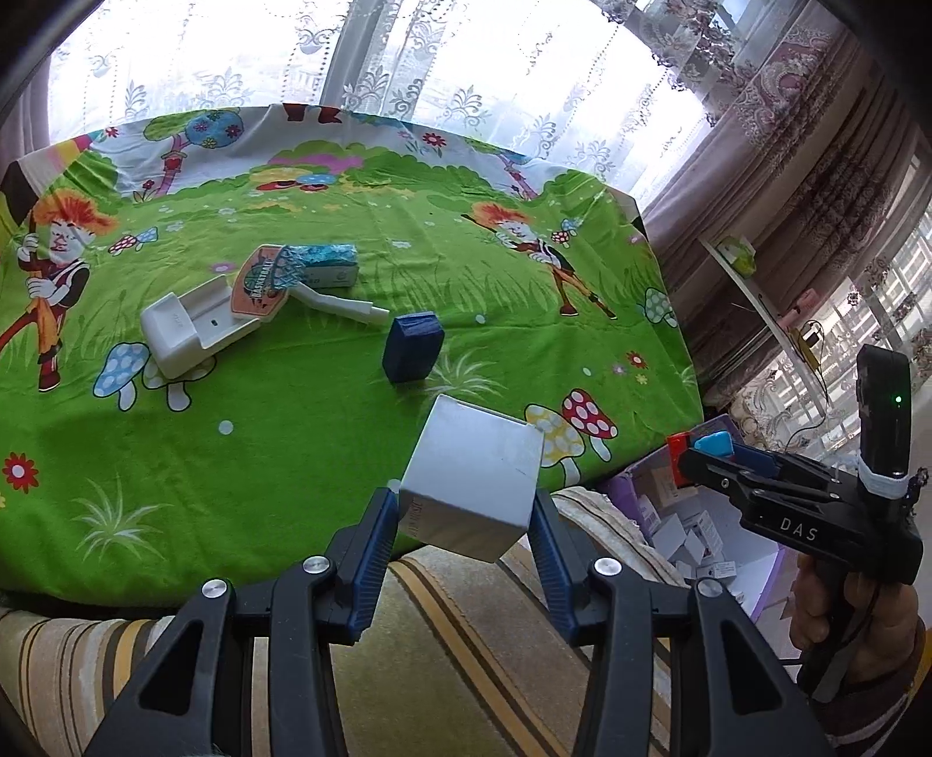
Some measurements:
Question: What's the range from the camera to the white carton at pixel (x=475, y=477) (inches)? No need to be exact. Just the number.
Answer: 4

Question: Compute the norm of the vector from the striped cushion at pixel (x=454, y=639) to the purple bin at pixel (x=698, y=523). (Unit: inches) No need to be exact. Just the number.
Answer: 17

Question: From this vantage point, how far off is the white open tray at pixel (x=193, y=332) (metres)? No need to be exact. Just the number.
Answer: 0.18

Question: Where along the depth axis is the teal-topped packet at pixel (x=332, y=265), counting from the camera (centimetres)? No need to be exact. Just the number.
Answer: 26

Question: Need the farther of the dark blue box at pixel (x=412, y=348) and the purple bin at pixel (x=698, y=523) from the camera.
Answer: purple bin

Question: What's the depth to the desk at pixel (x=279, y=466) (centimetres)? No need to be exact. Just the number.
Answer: 19

